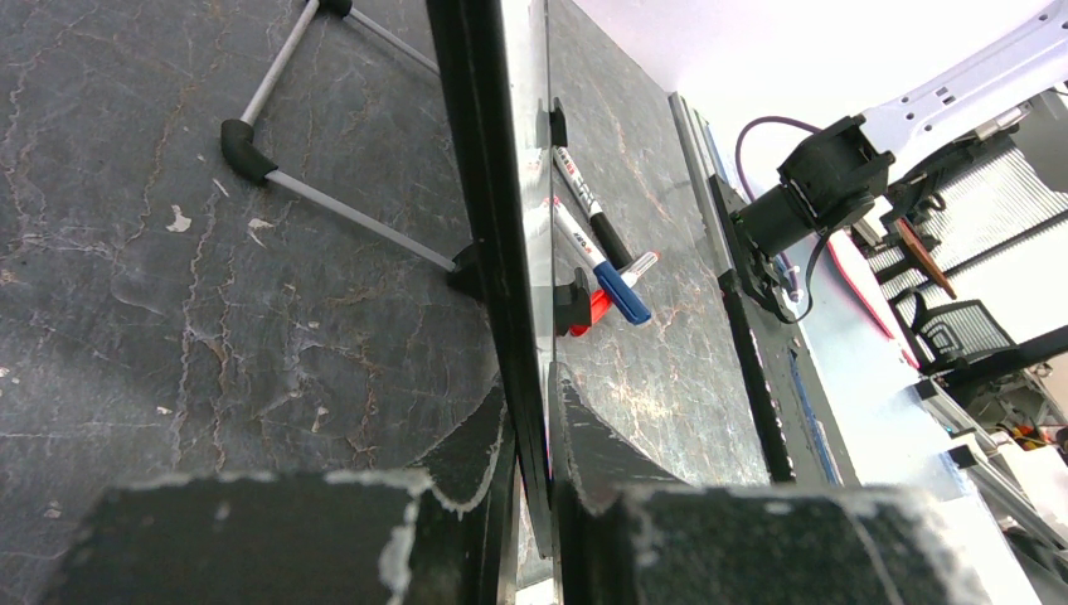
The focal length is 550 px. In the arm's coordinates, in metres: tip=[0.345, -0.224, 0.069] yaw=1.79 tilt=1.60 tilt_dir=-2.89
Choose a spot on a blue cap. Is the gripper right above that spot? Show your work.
Blue cap: pixel (629, 303)
Going straight down, the gripper lands at: (420, 459)
Offset right in the picture ≈ 0.104 m
Offset up in the picture ≈ 0.121 m
Picture right, in the arm's axes = (cos(yaw), sin(yaw)) = (cos(1.79), sin(1.79)) = (-0.217, 0.976)
Picture up, in the arm's axes = (-sin(yaw), cos(yaw)) = (-0.976, -0.217)
Move = offset right × picture right + offset up × picture up = 0.104 × (-0.217, 0.976) + 0.121 × (-0.976, -0.217) = (-0.141, 0.075) m
Goal = tip + move = (0.345, -0.224) + (-0.141, 0.075) = (0.204, -0.149) m
Distance to move = √((-0.141)² + 0.075²) = 0.160 m
Lined up (within 0.02 m)? 0.160 ≥ 0.02, so no
